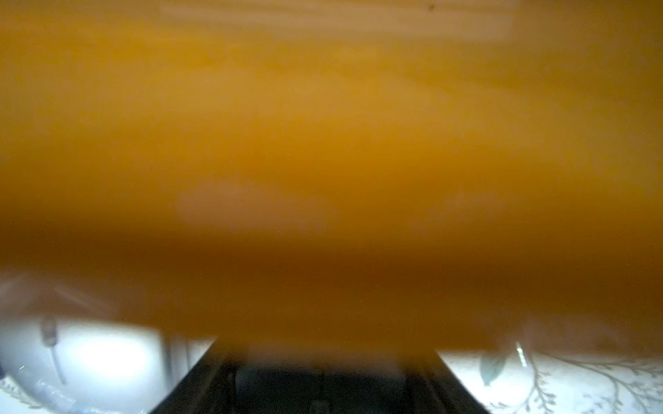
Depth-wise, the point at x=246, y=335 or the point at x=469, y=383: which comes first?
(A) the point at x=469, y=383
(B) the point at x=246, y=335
(B) the point at x=246, y=335
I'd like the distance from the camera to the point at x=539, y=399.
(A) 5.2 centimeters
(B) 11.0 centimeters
(B) 11.0 centimeters
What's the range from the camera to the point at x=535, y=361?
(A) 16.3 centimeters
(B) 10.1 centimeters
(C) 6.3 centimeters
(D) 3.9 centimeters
(B) 10.1 centimeters
